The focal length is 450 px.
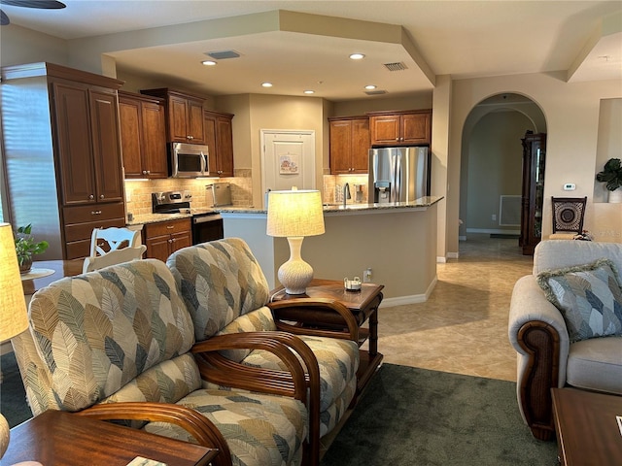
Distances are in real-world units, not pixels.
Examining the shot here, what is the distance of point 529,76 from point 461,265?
287 cm

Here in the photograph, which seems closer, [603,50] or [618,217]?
[603,50]

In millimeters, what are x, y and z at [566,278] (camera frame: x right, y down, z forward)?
(1381, 245, 2441)

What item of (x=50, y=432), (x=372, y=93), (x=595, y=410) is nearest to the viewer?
(x=50, y=432)

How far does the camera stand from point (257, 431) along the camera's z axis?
1529mm

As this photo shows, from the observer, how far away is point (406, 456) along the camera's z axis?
84.1 inches

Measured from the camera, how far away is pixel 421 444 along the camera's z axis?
224 cm

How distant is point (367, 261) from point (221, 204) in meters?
3.34

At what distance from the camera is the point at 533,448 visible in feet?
7.16

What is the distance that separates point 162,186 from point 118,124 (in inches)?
60.3

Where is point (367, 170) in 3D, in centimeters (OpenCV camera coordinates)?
(95, -105, 755)

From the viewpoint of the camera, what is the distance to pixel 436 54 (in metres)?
5.27

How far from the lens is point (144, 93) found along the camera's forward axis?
554 cm

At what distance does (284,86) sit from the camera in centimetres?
633

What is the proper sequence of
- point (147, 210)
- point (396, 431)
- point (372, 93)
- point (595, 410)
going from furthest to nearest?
1. point (372, 93)
2. point (147, 210)
3. point (396, 431)
4. point (595, 410)

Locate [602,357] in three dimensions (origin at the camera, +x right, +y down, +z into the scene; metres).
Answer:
(1.37, 0.59, 2.12)

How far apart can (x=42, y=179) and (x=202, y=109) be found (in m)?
2.76

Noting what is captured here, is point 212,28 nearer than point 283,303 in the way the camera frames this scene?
No

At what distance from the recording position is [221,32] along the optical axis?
3.94 m

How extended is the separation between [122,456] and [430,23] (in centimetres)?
421

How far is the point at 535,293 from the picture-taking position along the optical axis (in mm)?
2471

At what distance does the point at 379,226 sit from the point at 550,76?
398 cm

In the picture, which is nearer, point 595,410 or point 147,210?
point 595,410
